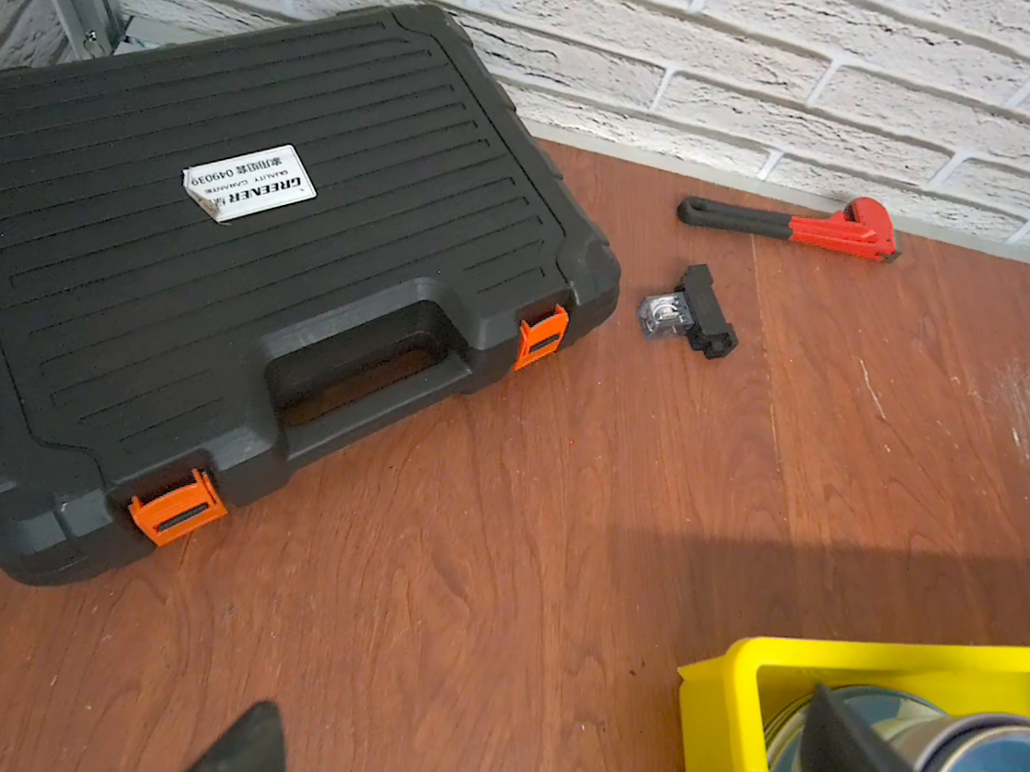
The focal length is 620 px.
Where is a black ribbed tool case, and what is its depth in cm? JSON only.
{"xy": [159, 353], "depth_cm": 31.8}
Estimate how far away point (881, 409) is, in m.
0.531
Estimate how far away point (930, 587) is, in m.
0.469
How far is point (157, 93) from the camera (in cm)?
38.5
